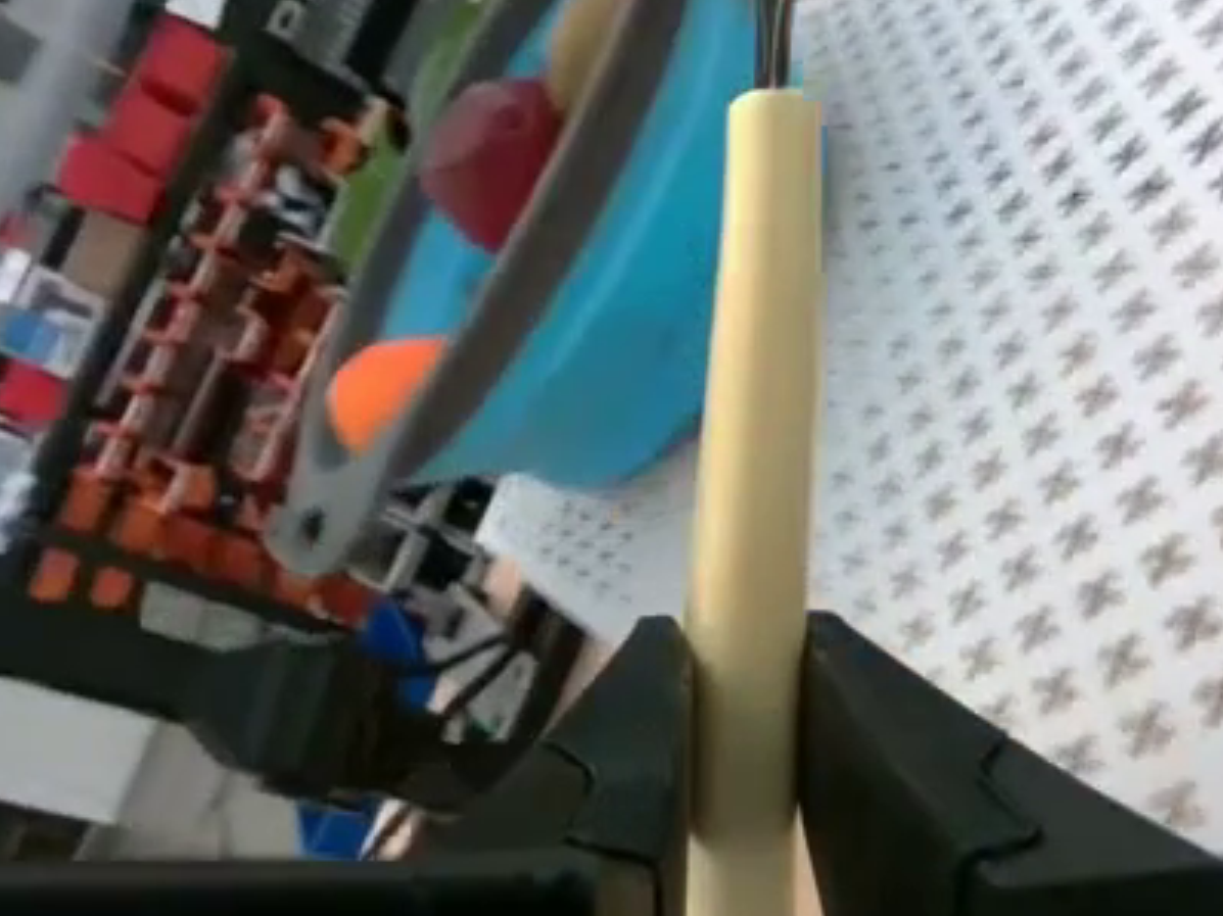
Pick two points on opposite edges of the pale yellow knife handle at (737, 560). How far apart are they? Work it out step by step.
Physical span ~ 1.1 cm
Edge pixels: (693, 559), (803, 562)
Span in pixels = sqrt((803 - 693)**2 + (562 - 559)**2) = 110 px
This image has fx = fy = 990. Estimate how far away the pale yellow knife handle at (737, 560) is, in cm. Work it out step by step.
Distance from the camera = focal length * physical span / span in pixels = 990 * 1.1 / 110 = 9.9 cm
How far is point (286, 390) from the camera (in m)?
2.019
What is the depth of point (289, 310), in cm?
201.2
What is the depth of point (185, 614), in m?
2.399
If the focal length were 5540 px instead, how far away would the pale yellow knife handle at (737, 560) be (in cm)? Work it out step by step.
Distance from the camera = focal length * physical span / span in pixels = 5540 * 1.1 / 110 = 55.4 cm
